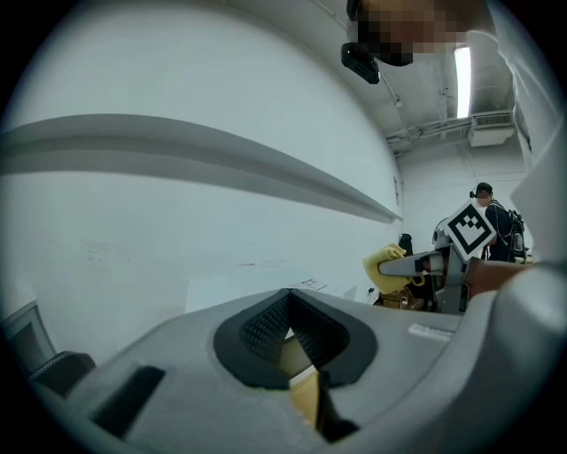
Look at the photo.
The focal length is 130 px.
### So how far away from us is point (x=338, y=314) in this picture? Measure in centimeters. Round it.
7 cm

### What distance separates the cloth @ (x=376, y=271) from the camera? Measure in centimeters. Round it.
21 cm

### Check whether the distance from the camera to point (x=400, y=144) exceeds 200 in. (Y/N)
N

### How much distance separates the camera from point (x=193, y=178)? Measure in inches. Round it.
19 in

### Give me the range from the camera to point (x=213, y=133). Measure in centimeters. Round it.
40 cm

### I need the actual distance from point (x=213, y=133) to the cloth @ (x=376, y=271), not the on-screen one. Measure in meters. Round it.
0.63 m

